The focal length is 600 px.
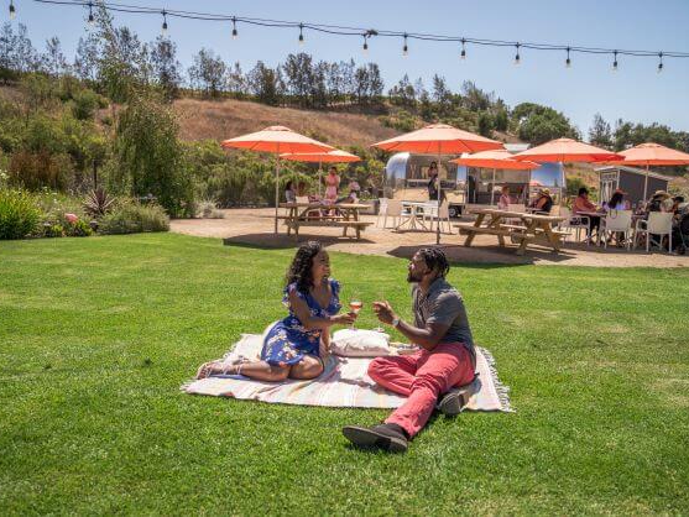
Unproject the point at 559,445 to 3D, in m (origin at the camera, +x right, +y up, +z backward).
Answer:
(1.19, -1.04, -3.32)

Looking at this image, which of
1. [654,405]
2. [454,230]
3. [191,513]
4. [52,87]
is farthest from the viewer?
[52,87]

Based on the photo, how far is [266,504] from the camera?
8.97ft

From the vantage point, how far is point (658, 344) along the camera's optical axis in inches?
216

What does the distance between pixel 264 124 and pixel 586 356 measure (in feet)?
152

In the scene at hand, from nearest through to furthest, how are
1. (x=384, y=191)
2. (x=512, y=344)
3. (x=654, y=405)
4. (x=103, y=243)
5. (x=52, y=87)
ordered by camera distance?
1. (x=654, y=405)
2. (x=512, y=344)
3. (x=103, y=243)
4. (x=384, y=191)
5. (x=52, y=87)

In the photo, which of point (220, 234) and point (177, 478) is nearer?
point (177, 478)

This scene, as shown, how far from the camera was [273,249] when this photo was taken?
11732mm

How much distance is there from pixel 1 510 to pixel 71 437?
0.68 meters

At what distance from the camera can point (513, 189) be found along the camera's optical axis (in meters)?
21.5

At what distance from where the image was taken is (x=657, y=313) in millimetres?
6718

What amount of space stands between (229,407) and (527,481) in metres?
1.83

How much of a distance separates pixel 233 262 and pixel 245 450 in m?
6.76

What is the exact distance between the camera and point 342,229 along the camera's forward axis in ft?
51.4

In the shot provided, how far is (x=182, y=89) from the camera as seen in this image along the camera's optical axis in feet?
188

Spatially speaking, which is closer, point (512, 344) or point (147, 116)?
point (512, 344)

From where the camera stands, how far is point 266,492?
2.82 m

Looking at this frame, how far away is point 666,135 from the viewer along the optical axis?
6443 cm

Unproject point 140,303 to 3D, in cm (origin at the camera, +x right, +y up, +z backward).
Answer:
(-227, -50, -671)

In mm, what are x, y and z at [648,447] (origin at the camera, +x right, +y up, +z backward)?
(1683, -1043, -3315)

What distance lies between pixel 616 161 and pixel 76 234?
40.2ft

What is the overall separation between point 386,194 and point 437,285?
20.4m

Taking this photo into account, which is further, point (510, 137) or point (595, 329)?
point (510, 137)
